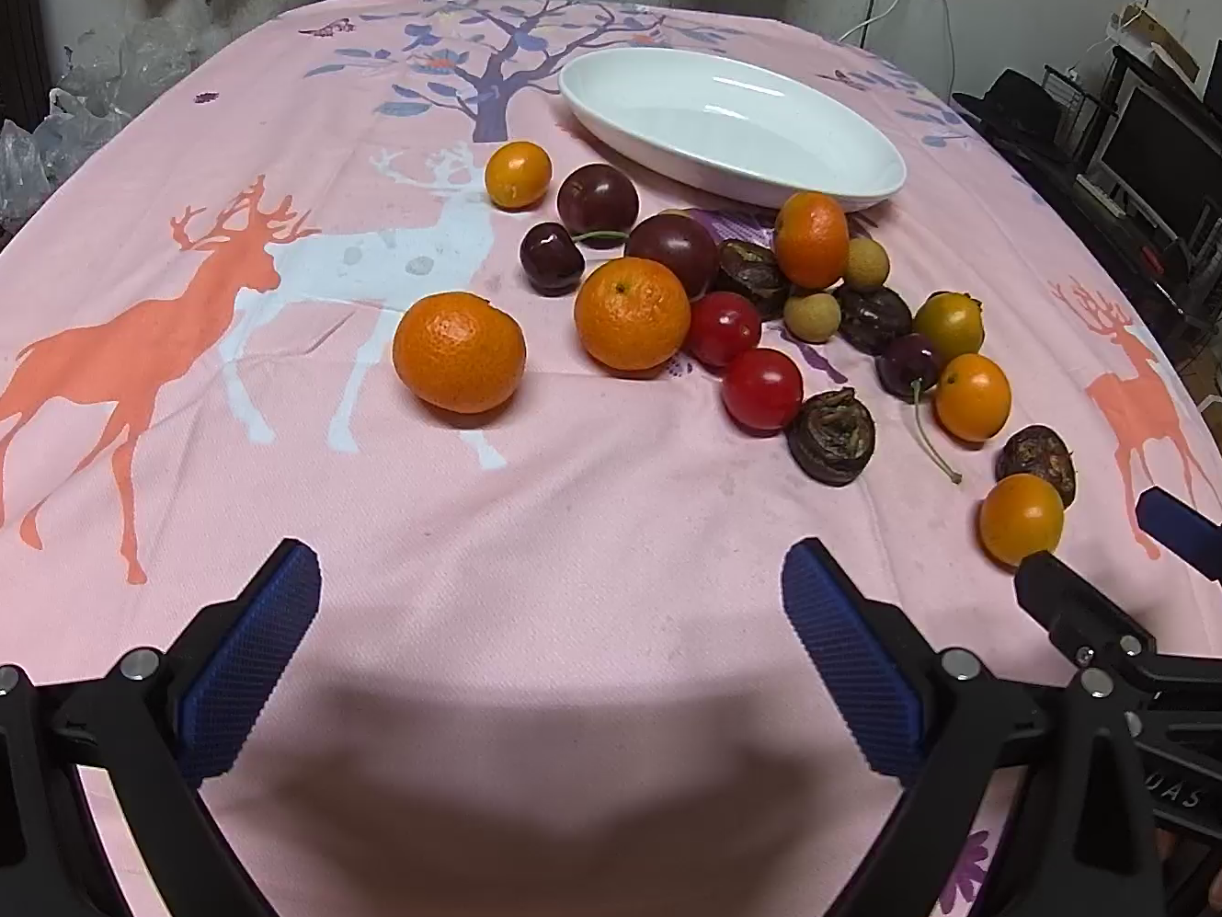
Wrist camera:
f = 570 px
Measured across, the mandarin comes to 2 in.
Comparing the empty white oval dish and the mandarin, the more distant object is the empty white oval dish.
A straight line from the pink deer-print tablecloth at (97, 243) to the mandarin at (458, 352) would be 11 in long.
